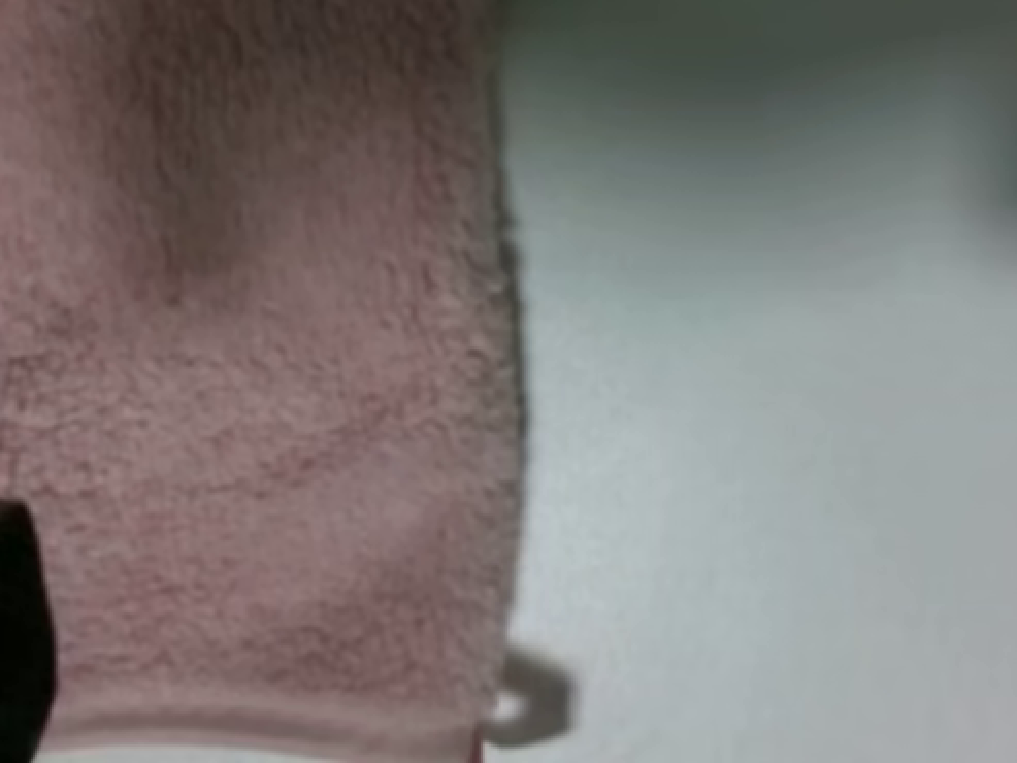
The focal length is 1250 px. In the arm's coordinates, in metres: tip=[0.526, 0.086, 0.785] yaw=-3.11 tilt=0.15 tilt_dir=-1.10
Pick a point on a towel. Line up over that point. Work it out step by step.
Towel: pixel (176, 297)
Going straight down, the gripper lands at: (555, 397)
Error right in the picture ≈ -0.051 m
Error up in the picture ≈ 0.015 m
Picture right, in the arm's axes = (cos(yaw), sin(yaw)) = (cos(-3.11), sin(-3.11)) = (-1.000, -0.032)
Picture up, in the arm's axes = (-sin(yaw), cos(yaw)) = (0.032, -1.000)
Move = error right × picture right + error up × picture up = -0.051 × (-1.000, -0.032) + 0.015 × (0.032, -1.000) = (0.051, -0.013) m
Target = tip + move = (0.526, 0.086) + (0.051, -0.013) = (0.577, 0.073) m
Length of the move = √(0.051² + (-0.013)²) = 0.053 m
Lined up to begin with (within 0.02 m)? 0.053 ≥ 0.02, so no
